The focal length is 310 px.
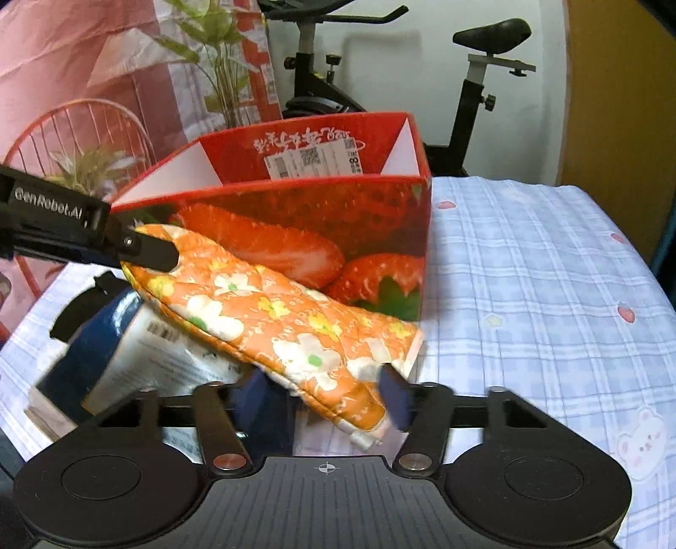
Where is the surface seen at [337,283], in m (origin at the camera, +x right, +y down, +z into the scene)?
(0.011, -0.009, 0.245)

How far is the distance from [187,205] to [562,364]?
319 millimetres

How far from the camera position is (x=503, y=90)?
2.713 feet

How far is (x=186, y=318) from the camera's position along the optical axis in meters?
0.156

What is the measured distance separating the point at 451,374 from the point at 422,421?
0.159m

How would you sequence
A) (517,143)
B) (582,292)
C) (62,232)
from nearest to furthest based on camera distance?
(62,232) → (582,292) → (517,143)

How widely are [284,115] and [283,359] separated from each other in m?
1.158

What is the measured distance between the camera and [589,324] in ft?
0.690

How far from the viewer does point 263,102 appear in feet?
2.888

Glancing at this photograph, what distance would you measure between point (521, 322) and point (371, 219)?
0.160 meters

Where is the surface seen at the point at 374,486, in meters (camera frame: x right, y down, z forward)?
(0.010, 0.035, 0.050)

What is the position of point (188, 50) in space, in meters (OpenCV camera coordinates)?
(-0.359, -0.651, 0.591)

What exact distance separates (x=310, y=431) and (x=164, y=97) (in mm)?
816

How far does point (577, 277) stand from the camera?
0.256 meters

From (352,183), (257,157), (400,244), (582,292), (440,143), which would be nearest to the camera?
(352,183)

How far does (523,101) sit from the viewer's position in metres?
0.816

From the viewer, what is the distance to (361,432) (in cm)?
13.0

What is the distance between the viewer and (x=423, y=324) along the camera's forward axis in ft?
0.830

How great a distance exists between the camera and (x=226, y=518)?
0.135ft

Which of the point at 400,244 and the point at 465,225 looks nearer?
the point at 400,244

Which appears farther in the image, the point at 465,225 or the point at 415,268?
the point at 465,225

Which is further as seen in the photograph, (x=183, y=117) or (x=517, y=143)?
(x=517, y=143)
